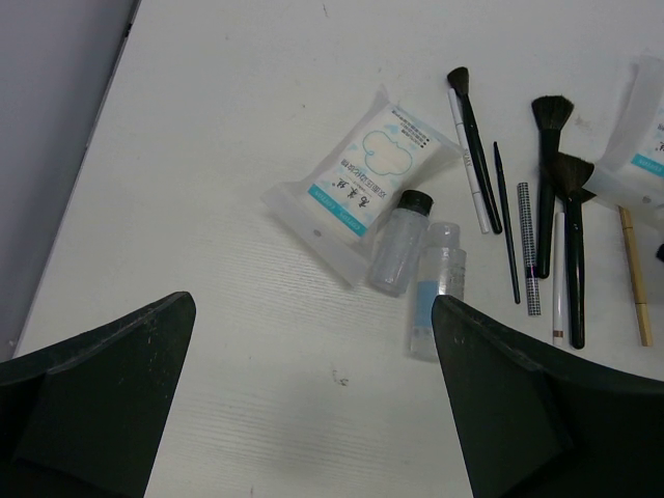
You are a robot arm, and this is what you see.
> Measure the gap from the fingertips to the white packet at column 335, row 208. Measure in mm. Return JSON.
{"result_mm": 210}
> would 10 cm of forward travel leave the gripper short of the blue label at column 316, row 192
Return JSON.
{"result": true}
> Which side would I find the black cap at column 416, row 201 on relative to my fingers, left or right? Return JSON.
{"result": "right"}
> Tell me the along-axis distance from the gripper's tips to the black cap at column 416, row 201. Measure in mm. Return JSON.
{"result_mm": 183}
